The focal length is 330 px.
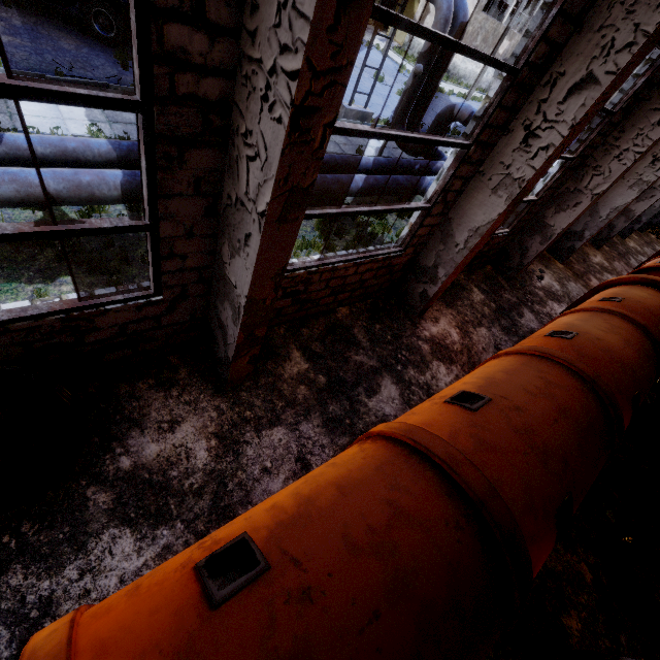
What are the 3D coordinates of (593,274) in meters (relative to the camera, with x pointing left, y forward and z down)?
(-10.66, 13.35, -2.23)

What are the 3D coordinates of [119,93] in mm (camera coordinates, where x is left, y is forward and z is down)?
(1502, 2350, -1685)

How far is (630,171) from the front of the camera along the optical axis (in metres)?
10.6

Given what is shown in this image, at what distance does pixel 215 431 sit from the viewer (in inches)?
181

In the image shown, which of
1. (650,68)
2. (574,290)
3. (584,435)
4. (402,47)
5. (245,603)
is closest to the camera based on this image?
(245,603)

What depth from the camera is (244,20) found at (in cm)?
231

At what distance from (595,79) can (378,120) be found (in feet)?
47.4

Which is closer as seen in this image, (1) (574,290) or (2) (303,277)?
(2) (303,277)

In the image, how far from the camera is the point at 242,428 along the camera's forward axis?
4.75 metres

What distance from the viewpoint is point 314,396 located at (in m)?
5.48

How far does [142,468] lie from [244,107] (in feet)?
13.4

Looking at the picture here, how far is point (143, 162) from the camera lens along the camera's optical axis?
2754 millimetres

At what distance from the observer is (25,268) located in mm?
5523

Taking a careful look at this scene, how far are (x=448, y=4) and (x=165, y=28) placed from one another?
13.2 meters

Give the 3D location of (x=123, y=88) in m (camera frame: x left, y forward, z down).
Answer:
(6.31, 10.08, -7.39)

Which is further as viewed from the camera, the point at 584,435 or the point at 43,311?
the point at 584,435

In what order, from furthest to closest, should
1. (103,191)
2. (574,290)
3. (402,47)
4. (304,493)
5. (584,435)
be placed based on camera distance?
(402,47) → (574,290) → (103,191) → (584,435) → (304,493)

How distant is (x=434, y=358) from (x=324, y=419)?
3.12 metres

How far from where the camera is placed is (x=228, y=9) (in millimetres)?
2242

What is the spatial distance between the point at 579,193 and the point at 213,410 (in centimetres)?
984

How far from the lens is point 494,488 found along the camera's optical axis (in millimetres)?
2930

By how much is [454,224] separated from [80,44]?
45.8ft

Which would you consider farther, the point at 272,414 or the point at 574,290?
the point at 574,290
